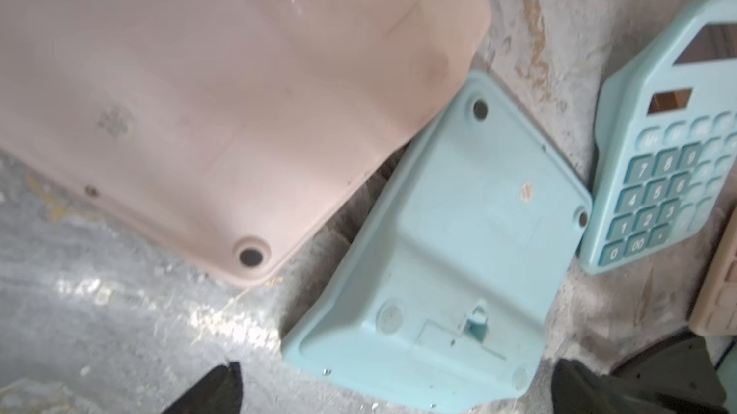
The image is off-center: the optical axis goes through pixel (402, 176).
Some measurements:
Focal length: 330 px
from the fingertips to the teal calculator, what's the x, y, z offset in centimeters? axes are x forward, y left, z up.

(6.5, -13.7, 8.9)

